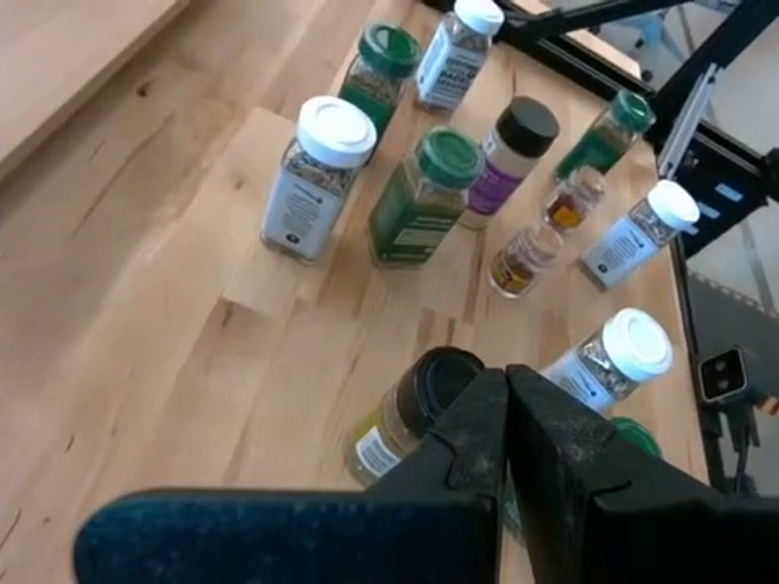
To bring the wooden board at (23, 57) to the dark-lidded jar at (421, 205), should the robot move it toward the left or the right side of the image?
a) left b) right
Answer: b
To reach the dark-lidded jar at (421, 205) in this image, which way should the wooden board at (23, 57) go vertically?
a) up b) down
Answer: b
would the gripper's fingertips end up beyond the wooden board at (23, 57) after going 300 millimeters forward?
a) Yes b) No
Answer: a
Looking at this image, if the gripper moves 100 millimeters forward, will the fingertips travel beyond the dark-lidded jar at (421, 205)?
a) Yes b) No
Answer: b
